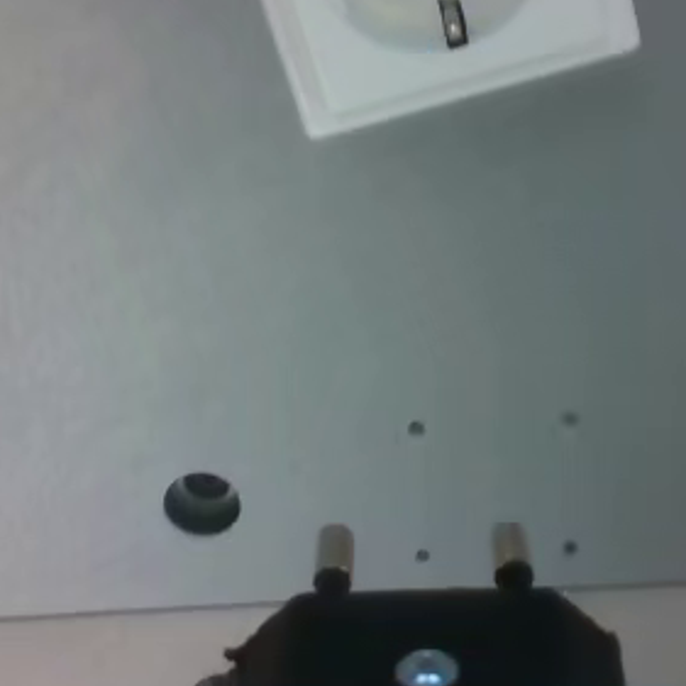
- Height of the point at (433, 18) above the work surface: 4 centimetres
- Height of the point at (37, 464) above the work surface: 0 centimetres
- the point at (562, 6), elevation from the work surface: 5 centimetres
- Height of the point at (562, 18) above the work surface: 5 centimetres
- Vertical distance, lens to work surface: 30 centimetres
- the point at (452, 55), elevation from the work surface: 5 centimetres
